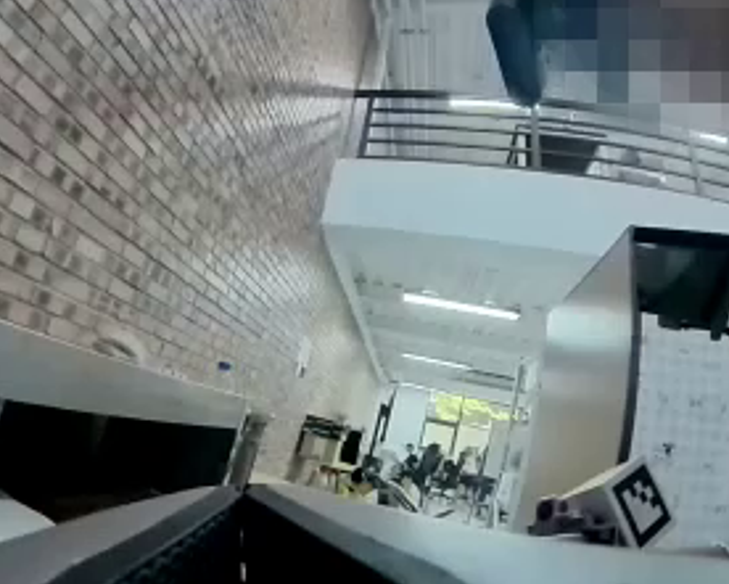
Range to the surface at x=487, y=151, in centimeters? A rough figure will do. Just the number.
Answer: 327
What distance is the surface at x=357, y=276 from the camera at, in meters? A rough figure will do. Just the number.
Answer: 3.96
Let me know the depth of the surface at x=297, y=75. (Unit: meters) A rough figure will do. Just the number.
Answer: 2.14
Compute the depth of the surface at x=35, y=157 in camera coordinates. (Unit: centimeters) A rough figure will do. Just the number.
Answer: 68
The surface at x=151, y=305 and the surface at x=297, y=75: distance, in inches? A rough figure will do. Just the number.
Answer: 65
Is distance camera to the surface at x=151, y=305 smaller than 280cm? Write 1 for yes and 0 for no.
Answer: 1
